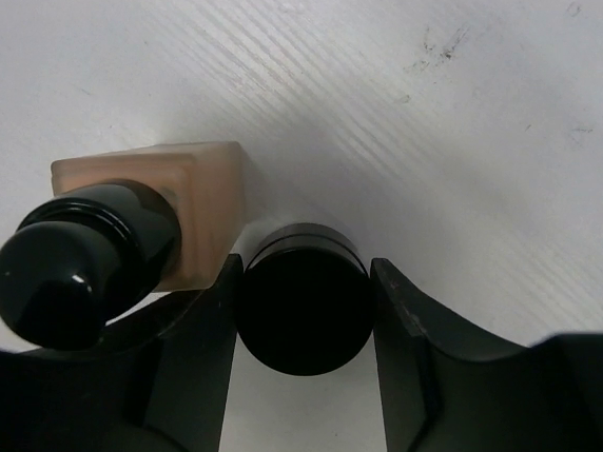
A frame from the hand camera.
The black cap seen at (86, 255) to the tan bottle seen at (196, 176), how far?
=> 3.4 centimeters.
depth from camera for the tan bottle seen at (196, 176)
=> 9.2 centimeters.
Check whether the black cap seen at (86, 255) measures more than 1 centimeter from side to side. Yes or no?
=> Yes.
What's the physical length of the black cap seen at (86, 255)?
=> 3.4 centimeters.
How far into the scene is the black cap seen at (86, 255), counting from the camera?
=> 6.2 centimeters.
